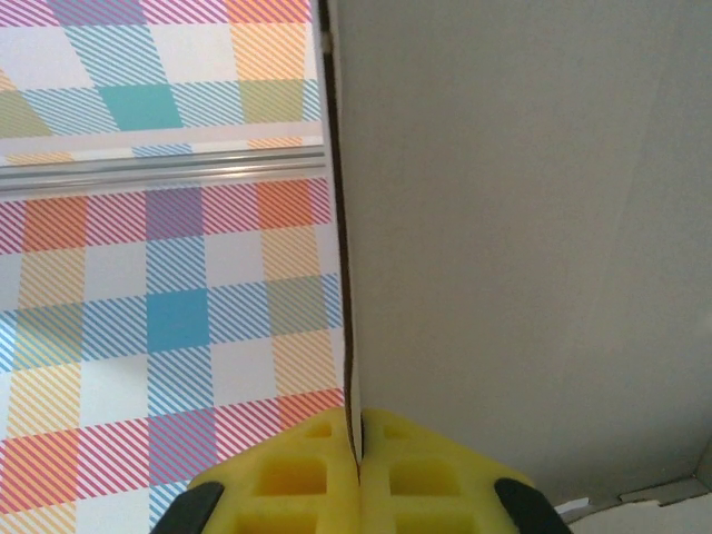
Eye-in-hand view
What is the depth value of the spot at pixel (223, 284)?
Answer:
0.665 m
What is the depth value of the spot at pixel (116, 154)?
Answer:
0.670 m
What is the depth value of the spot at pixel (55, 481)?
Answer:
0.553 m
